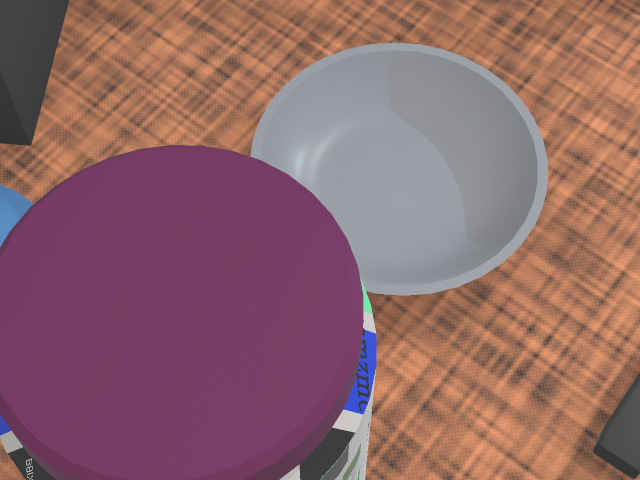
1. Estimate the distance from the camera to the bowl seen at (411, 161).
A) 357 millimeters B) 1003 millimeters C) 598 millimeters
A)
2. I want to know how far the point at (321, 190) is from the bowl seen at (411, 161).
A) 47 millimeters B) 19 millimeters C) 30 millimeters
C)
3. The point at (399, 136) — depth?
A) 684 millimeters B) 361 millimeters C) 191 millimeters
B)
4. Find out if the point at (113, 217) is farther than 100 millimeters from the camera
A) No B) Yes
B)
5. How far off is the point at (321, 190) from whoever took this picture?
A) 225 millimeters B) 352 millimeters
B)
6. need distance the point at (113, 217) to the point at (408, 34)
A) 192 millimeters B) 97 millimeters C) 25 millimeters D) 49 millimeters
A)
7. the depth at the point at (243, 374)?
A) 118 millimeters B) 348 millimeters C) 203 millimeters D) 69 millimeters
C)
